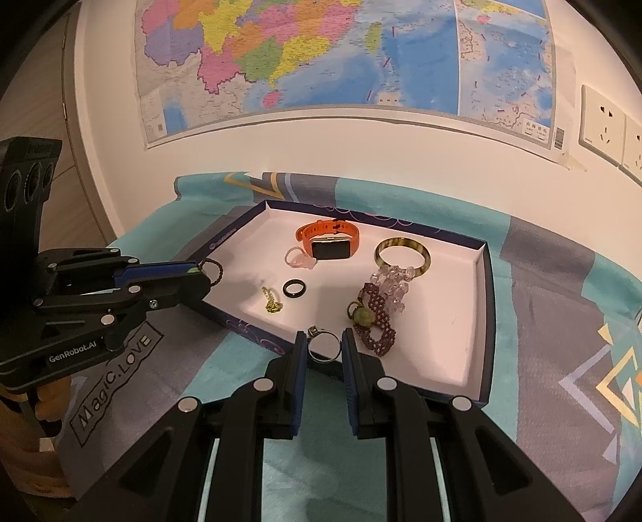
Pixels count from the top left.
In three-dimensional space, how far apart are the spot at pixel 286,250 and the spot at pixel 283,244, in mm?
12 mm

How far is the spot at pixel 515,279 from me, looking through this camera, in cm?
21.8 cm

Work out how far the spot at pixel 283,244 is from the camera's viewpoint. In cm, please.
29.6 cm

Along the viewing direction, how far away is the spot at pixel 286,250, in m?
0.288 m

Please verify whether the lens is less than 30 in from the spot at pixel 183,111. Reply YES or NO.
YES

